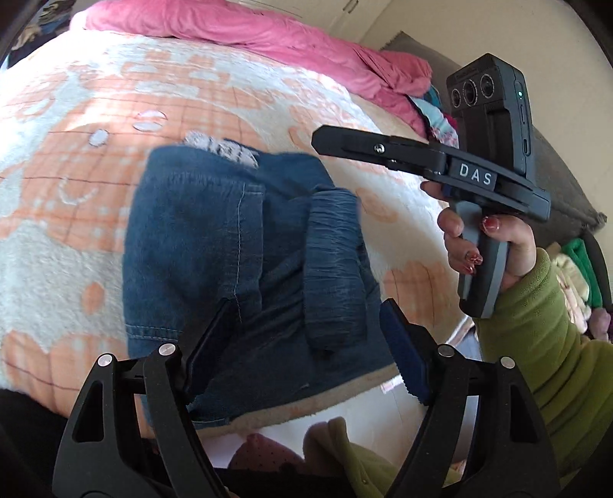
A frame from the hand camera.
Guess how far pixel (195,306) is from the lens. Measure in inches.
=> 4.6in
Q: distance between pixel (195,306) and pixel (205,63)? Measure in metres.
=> 0.498m
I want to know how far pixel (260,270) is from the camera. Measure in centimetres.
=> 13.8cm
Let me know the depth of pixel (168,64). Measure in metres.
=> 0.290m
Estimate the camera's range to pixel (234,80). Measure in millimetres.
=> 343mm
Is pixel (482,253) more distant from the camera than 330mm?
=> no
